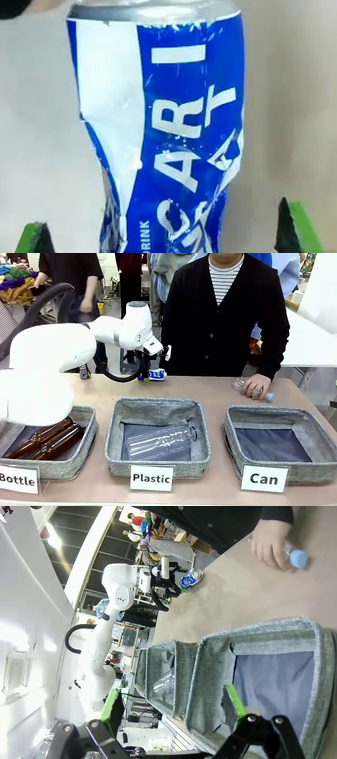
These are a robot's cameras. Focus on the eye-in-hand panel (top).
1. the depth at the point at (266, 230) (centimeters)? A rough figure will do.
About 17 cm
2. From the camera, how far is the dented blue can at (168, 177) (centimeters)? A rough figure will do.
About 12 cm
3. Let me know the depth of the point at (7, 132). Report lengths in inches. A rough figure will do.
About 48 in
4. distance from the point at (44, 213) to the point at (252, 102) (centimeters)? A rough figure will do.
About 129 cm
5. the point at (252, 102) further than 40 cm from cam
No
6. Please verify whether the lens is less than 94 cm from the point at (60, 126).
No
